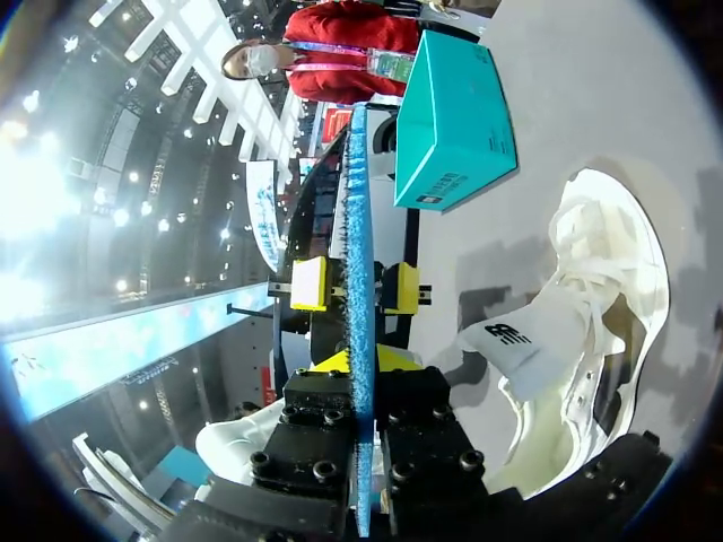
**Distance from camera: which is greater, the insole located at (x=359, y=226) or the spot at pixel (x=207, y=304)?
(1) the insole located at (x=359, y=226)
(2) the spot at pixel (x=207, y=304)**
2

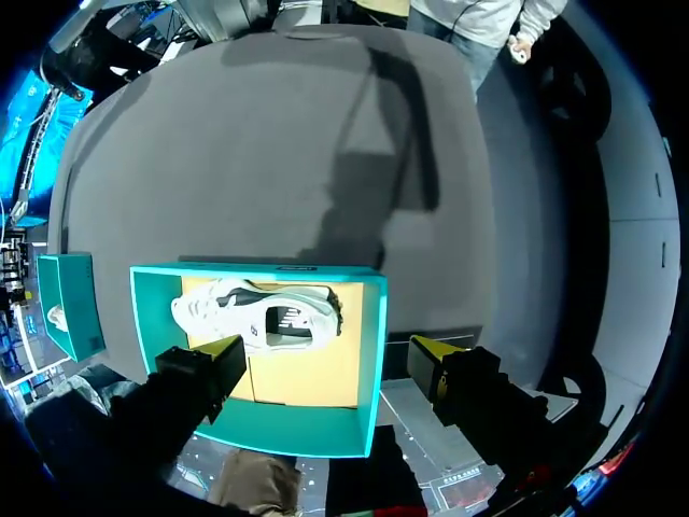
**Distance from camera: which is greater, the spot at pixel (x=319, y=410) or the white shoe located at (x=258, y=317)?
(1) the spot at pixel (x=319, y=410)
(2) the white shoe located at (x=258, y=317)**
1

